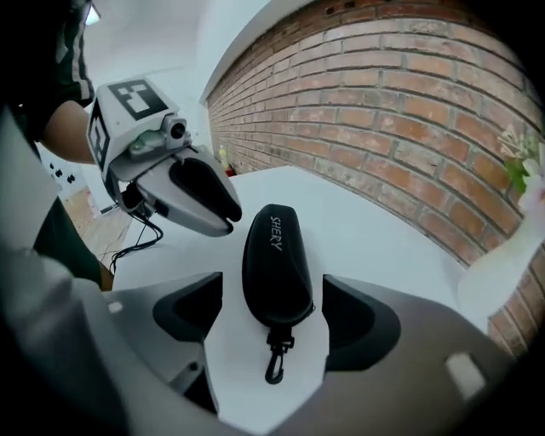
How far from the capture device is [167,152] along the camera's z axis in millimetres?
105

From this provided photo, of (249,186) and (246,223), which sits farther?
(249,186)

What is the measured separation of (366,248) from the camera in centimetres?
19.9

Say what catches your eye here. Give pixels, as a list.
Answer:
- small black clip (274, 358)

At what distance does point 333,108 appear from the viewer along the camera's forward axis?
313 millimetres

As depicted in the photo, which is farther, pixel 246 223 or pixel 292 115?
pixel 292 115

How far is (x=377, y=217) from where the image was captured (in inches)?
10.54

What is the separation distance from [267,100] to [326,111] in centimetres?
37.8

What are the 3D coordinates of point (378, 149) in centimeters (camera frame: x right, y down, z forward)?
(27.6, -16.9, 26.0)

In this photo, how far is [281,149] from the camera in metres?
0.591

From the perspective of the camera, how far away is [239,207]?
0.151m

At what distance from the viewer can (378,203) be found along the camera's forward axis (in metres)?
0.308

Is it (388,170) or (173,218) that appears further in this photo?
(388,170)

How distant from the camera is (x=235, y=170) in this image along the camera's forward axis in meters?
1.293

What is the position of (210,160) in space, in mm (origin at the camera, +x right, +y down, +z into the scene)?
(-81, -70, 152)

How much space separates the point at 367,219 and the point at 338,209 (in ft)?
0.242

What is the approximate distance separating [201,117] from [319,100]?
223.7 centimetres

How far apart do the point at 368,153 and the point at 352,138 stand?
6.4 cm
